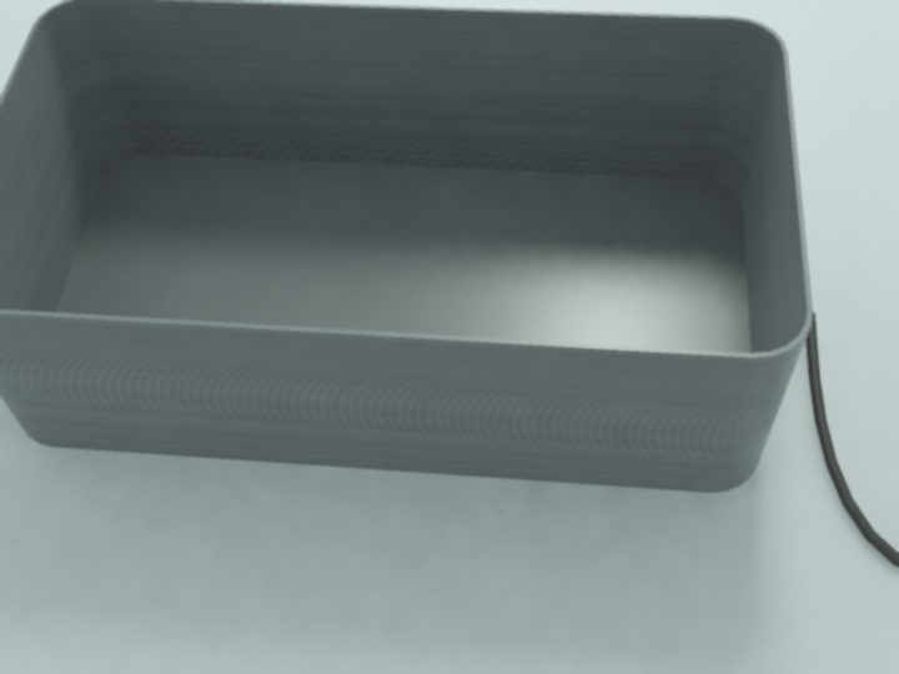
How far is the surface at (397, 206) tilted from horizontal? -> 0 degrees
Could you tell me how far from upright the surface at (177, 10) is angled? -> 0 degrees
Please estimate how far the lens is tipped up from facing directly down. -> 34 degrees
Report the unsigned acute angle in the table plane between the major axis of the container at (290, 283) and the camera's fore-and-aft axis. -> 81 degrees
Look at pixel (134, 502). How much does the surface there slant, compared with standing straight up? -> 90 degrees
